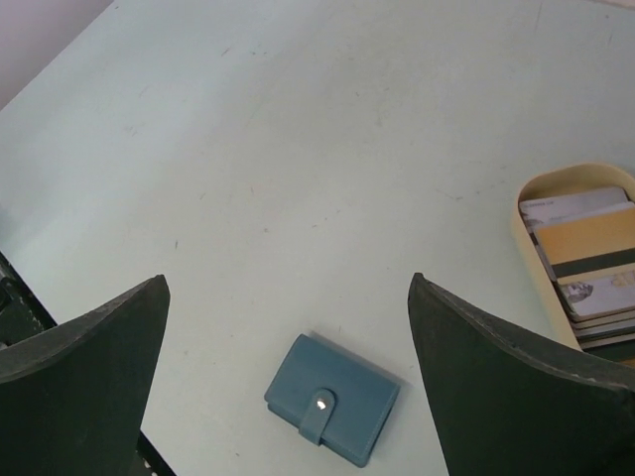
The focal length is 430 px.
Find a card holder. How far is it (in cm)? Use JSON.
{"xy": [329, 396], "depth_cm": 37.8}
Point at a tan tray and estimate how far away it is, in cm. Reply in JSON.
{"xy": [583, 178], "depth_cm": 38.8}
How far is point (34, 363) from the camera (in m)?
0.077
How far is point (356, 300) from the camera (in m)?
0.434
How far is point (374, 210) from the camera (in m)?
0.469
